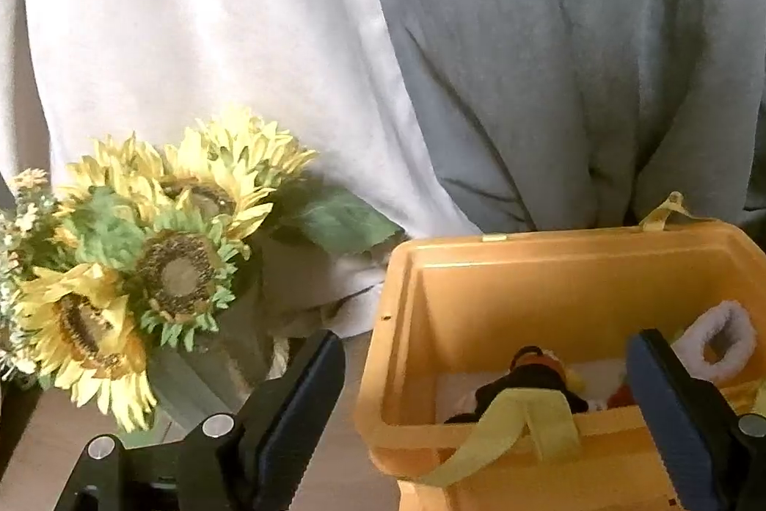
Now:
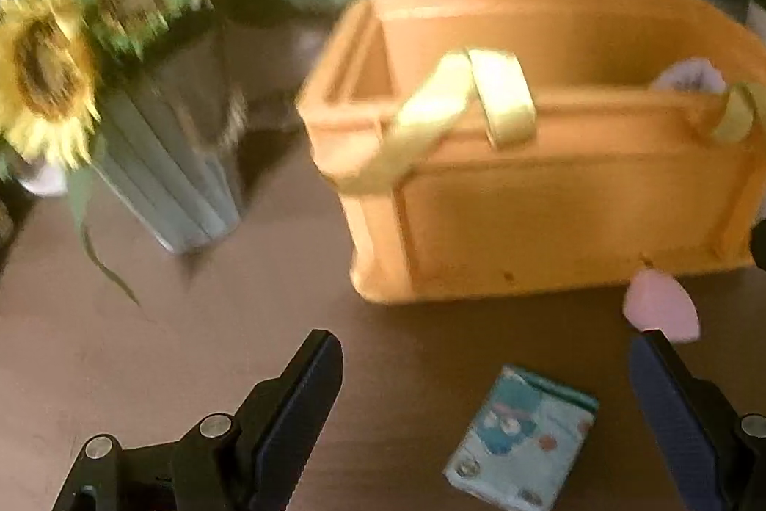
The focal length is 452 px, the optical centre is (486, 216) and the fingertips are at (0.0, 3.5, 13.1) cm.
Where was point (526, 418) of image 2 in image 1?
out of view
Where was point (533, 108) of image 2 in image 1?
[576, 435]
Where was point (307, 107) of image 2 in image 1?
[366, 426]
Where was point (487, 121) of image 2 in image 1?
[536, 447]
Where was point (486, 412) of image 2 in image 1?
out of view
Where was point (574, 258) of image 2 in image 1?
[606, 505]
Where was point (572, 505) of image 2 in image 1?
out of view
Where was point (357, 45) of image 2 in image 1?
[402, 319]
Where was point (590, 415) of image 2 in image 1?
out of view
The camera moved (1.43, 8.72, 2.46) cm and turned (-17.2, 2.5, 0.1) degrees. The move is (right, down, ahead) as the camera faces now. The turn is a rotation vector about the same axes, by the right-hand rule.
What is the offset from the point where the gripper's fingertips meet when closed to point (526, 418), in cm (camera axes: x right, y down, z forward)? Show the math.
Same point in image 1: out of view, so can't triangulate
Depth by eye ~ 20.1 cm
Right of the camera ~ 1.9 cm
Down from the camera ~ 9.7 cm
From the fingertips = (right, down, depth) - fingertips = (1.9, 9.7, 20.1) - (0.0, 3.5, 13.1) = (1.9, 6.2, 7.0) cm
Between the fingers? no
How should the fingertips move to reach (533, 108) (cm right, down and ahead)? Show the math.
Same point in image 1: (576, 435)
Lens distortion: too large to triangulate
Depth by eye ~ 18.2 cm
Right of the camera ~ 1.9 cm
Down from the camera ~ -4.5 cm
From the fingertips = (right, down, depth) - fingertips = (1.9, -4.5, 18.2) - (0.0, 3.5, 13.1) = (1.9, -8.0, 5.1) cm
Between the fingers? no
